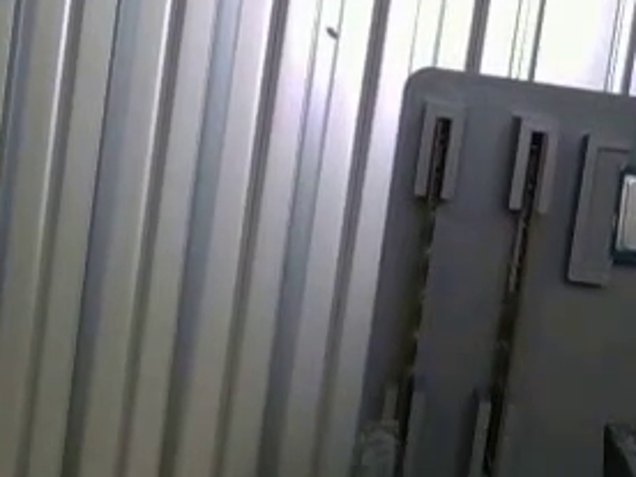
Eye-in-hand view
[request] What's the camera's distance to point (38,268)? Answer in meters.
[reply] Roughly 0.386 meters
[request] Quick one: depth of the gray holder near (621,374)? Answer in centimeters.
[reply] Roughly 36.0 centimeters
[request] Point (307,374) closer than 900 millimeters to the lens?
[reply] Yep
